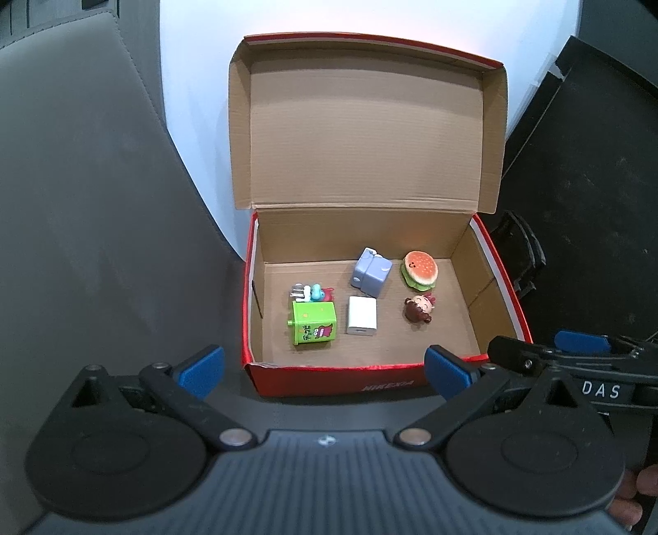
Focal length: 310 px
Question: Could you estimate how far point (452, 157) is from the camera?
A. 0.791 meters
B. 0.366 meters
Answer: B

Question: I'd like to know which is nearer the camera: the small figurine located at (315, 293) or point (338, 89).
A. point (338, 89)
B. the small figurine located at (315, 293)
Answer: A

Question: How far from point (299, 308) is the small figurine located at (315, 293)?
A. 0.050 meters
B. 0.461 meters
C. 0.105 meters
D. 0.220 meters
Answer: A

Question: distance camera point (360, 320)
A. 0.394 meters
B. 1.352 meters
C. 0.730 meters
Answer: A

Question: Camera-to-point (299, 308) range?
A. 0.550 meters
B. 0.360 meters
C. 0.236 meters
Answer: B

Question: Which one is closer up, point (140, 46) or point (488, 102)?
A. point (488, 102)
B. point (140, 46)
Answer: B

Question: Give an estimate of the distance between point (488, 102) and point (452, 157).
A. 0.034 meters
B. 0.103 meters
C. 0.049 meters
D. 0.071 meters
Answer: B

